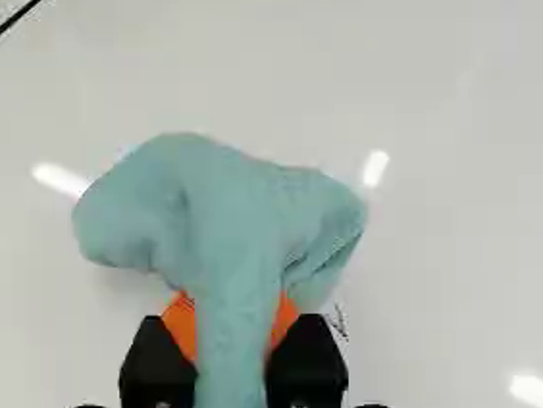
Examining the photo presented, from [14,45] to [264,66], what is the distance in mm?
228

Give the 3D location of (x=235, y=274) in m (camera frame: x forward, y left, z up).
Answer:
(0.134, 0.011, -0.021)

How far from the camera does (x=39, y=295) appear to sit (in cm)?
27.0

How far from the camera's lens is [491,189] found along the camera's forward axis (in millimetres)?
348

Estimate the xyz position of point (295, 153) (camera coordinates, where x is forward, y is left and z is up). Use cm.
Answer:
(35.3, -1.7, 3.8)

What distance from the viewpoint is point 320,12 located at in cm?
45.6

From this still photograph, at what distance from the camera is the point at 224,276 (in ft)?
0.44

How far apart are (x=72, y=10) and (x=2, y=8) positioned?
0.14m

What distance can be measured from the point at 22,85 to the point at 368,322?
0.33 meters

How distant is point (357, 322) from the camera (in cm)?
28.0

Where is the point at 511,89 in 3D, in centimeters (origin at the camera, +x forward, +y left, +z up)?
(41.1, -20.0, 9.5)

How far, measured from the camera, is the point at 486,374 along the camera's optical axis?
27.0 cm

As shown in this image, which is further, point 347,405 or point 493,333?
point 493,333

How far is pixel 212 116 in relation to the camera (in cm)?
36.9

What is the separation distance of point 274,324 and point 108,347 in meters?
0.16

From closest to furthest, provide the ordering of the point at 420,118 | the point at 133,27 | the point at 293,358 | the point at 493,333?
1. the point at 293,358
2. the point at 493,333
3. the point at 420,118
4. the point at 133,27

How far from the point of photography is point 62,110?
361mm

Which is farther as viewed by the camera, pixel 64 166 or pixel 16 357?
pixel 64 166

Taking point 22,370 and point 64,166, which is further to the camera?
point 64,166

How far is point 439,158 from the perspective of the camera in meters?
0.36

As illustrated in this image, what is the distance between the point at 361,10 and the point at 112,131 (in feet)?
0.89

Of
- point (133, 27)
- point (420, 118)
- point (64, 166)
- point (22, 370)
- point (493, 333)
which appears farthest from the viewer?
point (133, 27)

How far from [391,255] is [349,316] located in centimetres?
5.4
